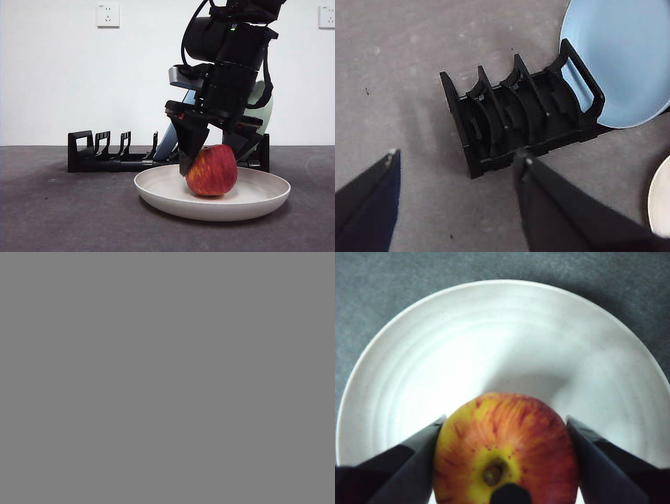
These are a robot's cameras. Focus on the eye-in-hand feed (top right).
Question: Would you say the light blue plate @ (630, 38) is left or right of the gripper?
Answer: right

Question: How far is the black plate rack @ (521, 116) from the end effector fingertips? (Unit: meters) Digits only.
Answer: 0.407

Question: What is the projected distance from the fingertips to the light blue plate @ (630, 38) along the approach direction? (Unit: meters) Digits only.
Answer: 0.357

